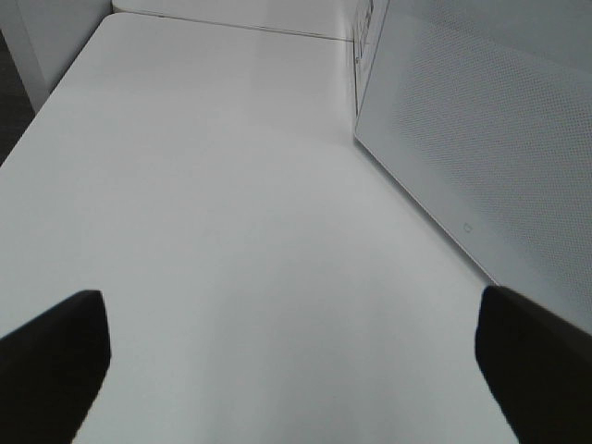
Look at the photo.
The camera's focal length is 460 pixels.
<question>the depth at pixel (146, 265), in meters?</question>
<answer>0.382</answer>
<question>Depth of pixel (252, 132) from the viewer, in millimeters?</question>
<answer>516</answer>
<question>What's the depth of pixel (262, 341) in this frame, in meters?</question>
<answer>0.346</answer>
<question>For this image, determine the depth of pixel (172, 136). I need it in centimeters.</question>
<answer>49.8</answer>
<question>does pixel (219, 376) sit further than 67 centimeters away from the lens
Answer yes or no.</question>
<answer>No.</answer>
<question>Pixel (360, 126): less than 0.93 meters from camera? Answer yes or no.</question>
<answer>Yes.</answer>
